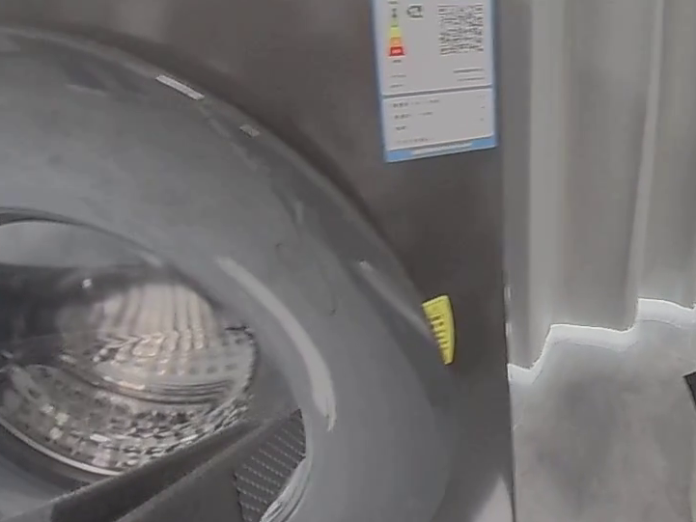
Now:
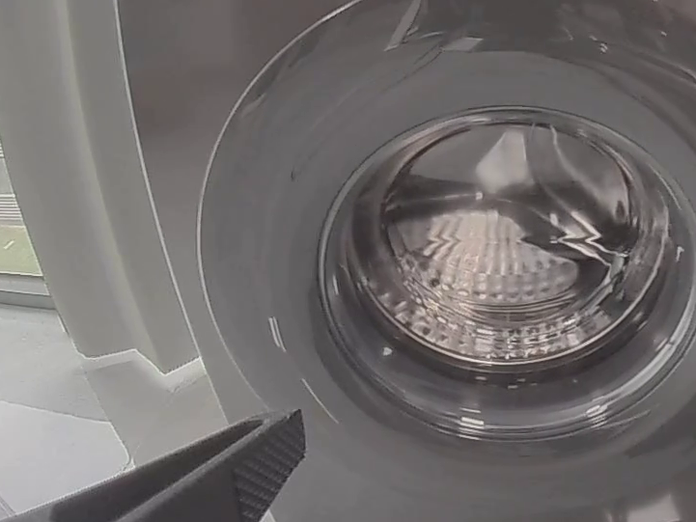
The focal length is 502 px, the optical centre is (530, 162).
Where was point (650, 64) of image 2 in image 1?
[93, 131]
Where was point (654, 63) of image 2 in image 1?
[98, 129]
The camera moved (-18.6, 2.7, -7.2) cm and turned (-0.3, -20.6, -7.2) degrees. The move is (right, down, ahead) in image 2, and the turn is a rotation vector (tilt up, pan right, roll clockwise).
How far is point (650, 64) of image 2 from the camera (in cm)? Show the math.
Same point in image 1: (93, 131)
Lens distortion: too large to triangulate
Depth by eye ≈ 30.2 cm
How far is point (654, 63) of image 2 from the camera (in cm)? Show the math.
Same point in image 1: (98, 129)
Lens distortion: too large to triangulate
Depth by eye ≈ 30.2 cm
